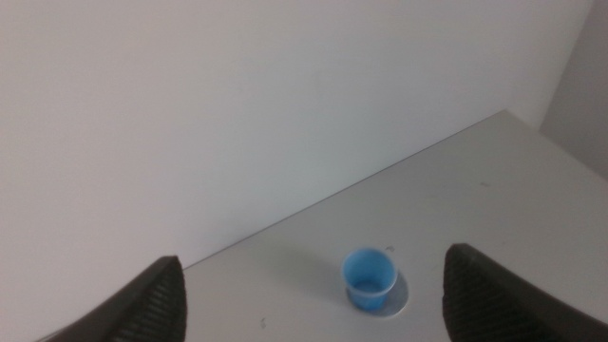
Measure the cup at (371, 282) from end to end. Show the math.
Real size ≈ 8.5 cm
Edge pixels: (362, 249), (379, 308)
Size in the image = sqrt((379 - 362)^2 + (308 - 249)^2) = 61 px
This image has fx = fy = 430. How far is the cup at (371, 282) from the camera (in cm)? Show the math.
Distance from the camera = focal length * real size / size in the image = 430 * 8.5 / 61 = 59.9 cm
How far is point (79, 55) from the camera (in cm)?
39.6
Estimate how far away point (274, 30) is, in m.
0.479
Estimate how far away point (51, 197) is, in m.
0.475
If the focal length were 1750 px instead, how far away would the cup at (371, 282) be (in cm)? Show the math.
Distance from the camera = focal length * real size / size in the image = 1750 * 8.5 / 61 = 243.9 cm
